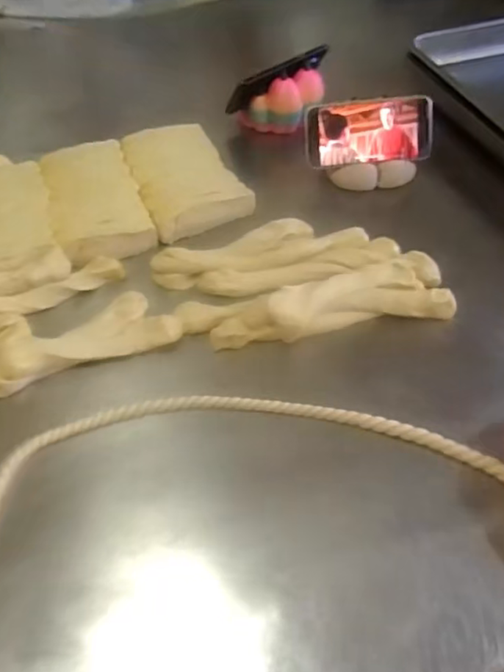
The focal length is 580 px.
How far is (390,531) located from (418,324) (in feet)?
0.710

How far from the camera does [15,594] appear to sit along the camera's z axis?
0.421 meters

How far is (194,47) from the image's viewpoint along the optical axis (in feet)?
4.033

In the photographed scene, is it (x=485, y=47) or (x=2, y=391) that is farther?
(x=485, y=47)

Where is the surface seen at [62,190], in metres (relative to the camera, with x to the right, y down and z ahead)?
(-0.229, -0.176, 0.688)

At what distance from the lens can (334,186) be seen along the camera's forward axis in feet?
2.457

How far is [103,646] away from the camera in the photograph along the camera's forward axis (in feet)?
1.325

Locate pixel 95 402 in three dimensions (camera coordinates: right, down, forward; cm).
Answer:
(-14.8, 6.3, 53.8)

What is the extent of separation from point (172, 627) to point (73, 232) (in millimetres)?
416

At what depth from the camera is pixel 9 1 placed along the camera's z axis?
109.7 centimetres

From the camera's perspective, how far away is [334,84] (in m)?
1.318

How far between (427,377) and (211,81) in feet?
3.190

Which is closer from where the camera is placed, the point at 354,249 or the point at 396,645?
the point at 396,645

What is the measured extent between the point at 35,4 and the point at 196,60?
33.5cm

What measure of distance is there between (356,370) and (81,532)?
0.285 meters

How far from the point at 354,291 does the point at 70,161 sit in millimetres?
405

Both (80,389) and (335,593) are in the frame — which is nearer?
(335,593)

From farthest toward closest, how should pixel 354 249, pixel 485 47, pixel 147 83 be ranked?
pixel 147 83
pixel 485 47
pixel 354 249

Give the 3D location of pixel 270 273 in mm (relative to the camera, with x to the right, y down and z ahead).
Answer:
(19, -66, 616)

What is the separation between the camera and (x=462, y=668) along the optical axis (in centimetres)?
40.4

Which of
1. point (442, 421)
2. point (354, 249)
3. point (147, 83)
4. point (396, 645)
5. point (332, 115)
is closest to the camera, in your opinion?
point (396, 645)

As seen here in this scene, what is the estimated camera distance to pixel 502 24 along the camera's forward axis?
3.163ft

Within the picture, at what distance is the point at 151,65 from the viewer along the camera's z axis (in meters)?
1.248
